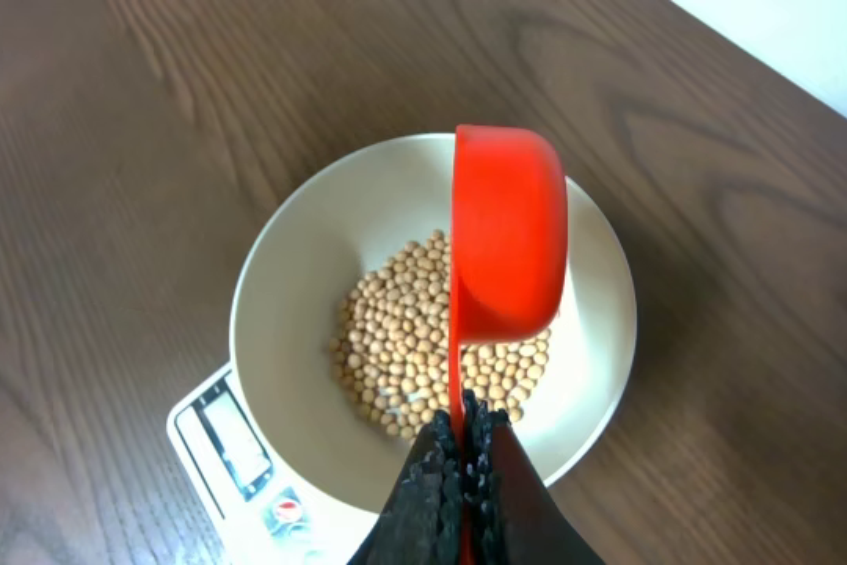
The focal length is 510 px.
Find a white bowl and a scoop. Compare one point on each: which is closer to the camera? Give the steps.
White bowl: pixel (372, 203), depth: about 26.3 cm
Scoop: pixel (508, 185), depth: about 10.6 cm
Depths: 10.6 < 26.3
Closer: scoop
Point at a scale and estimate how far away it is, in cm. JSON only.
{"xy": [283, 524], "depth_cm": 26.1}
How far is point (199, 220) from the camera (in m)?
0.357
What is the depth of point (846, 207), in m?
0.316
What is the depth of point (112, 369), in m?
0.322
